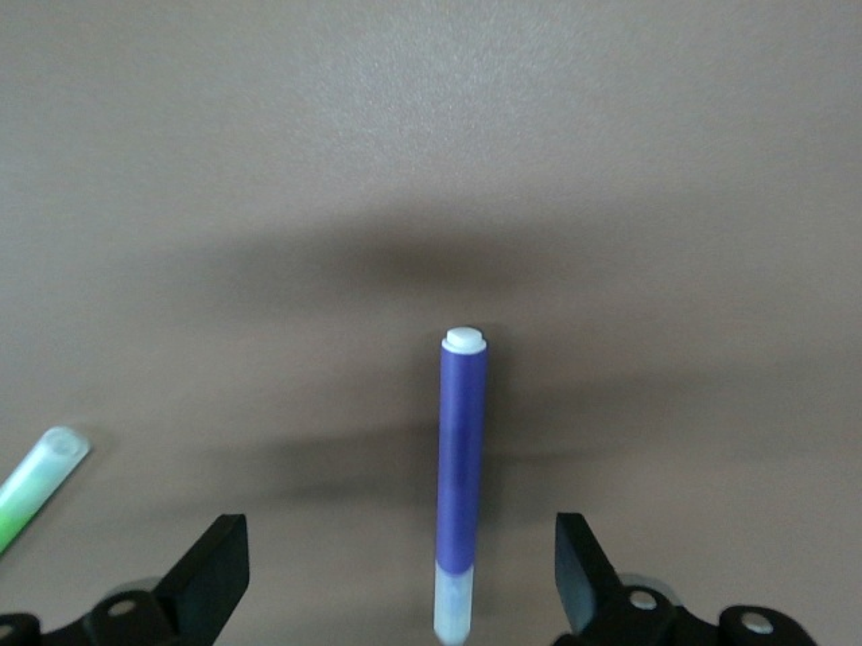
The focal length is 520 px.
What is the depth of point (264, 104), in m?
0.16
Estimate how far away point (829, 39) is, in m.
0.15
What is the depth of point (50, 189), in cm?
17.1
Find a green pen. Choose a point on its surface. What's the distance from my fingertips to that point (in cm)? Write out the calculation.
Where the fingertips would meet: pixel (402, 525), depth ≈ 16.4 cm
Green pen: pixel (61, 450), depth ≈ 19.6 cm
Forward = object depth − fingertip depth = 19.6 − 16.4 = 3.2 cm
Right of the fingertips ≈ -13.1 cm
Down from the fingertips ≈ -1.6 cm
Total distance = √(forward² + right² + down²) = √(3.2² + (-13.1)² + (-1.6)²) = 13.6 cm
